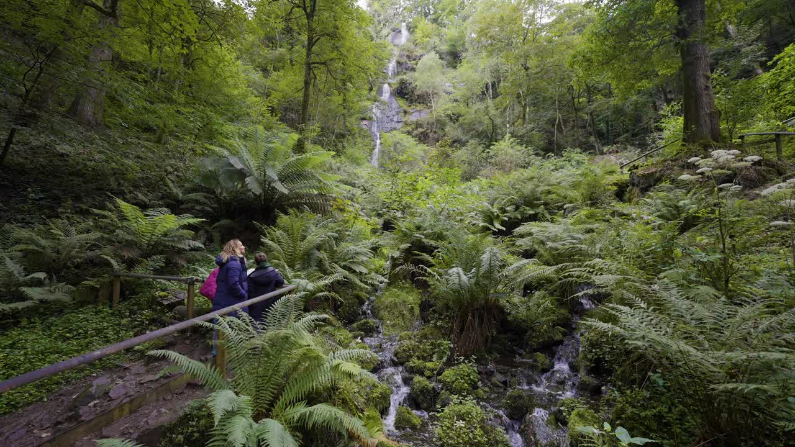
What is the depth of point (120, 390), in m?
3.238
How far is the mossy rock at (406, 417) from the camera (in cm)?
379.7
